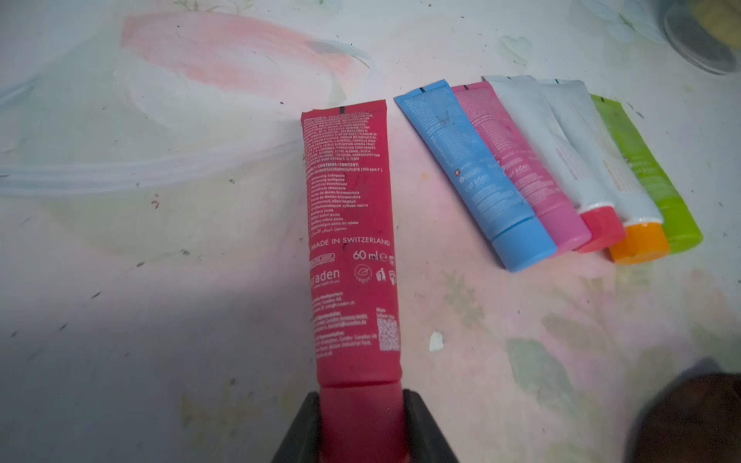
Imagine someone sliding the red toothpaste tube at 345,139 over to the pink toothpaste tube at 515,156. Right or left, in the image?
Answer: Right
To put the red toothpaste tube at 345,139 at the blue tube at 505,217, which way in the frame must it move? Answer with up or down.
Answer: Down
Does the blue tube at 505,217 have a width above 1.4cm? (Y/N)
Answer: Y
depth check: moving the pink toothpaste tube at 515,156 to the red toothpaste tube at 345,139, does it go closer to the camera or farther from it?
Answer: Closer
Along the horizontal axis of the image, is the blue tube at 505,217 left or right of the red toothpaste tube at 345,139?
Answer: Right
